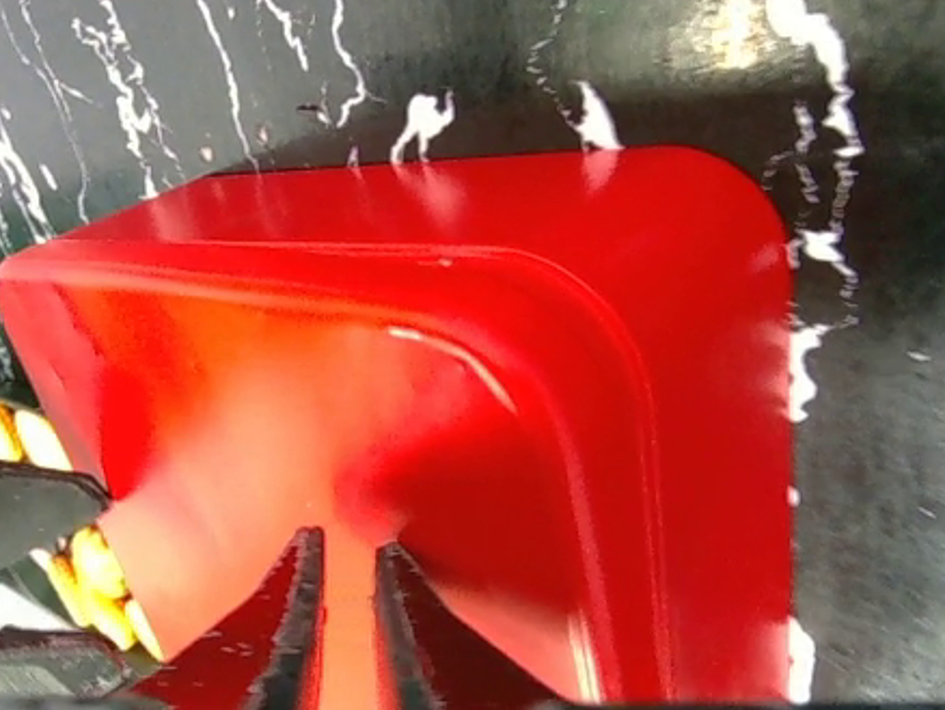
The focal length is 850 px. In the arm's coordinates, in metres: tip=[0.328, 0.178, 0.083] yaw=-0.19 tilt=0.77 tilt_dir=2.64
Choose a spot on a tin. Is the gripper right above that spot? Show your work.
Tin: at (523, 413)
Going straight down, the gripper lands at: (360, 543)
Gap right in the image ≈ 0.031 m
Gap up in the image ≈ 0.045 m
Image right, in the arm's axes = (cos(yaw), sin(yaw)) = (cos(-0.19), sin(-0.19)) = (0.982, -0.189)
Image up, in the arm's axes = (-sin(yaw), cos(yaw)) = (0.189, 0.982)
Move = gap right * image right + gap up * image up = 0.031 * (0.982, -0.189) + 0.045 * (0.189, 0.982) = (0.039, 0.038) m
Target = tip + move = (0.328, 0.178) + (0.039, 0.038) = (0.367, 0.216) m
Distance to move = sqrt(0.039^2 + 0.038^2) = 0.054 m
Lined up (within 0.02 m)? 0.054 >= 0.02, so no
